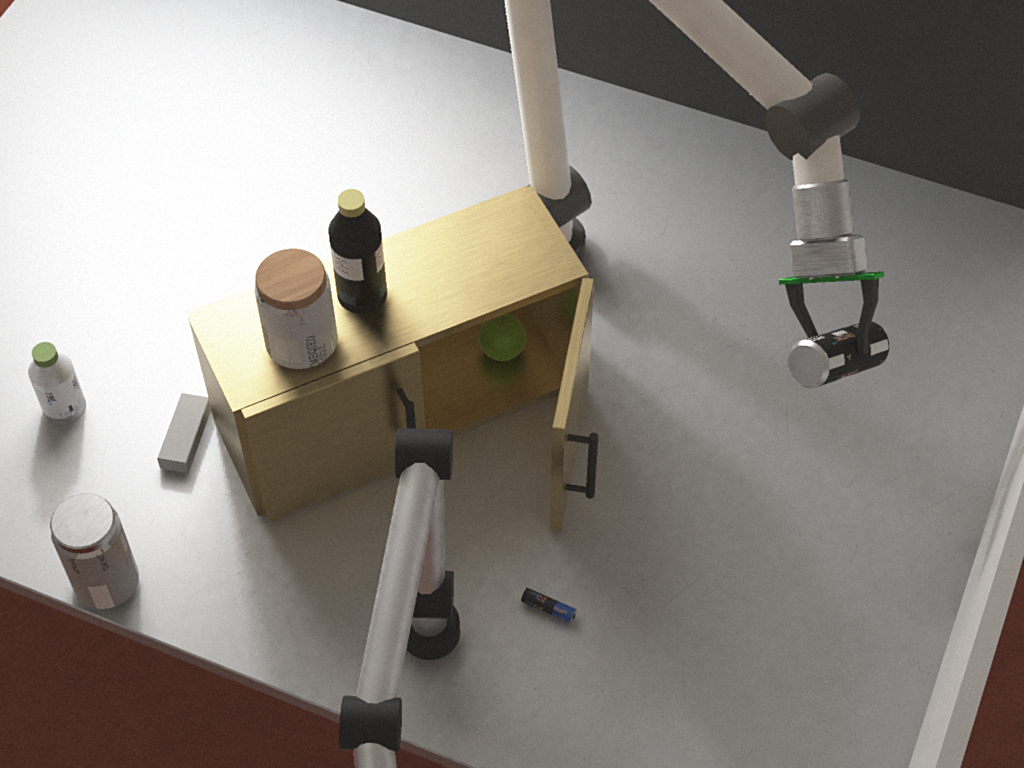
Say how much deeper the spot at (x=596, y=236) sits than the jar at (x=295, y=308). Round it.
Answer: Around 0.5 m, I think.
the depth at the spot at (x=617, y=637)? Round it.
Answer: Maybe 2.1 m.
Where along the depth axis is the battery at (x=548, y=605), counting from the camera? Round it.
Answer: Roughly 2.1 m.
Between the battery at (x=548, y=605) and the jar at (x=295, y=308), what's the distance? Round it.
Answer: It's about 0.5 m.
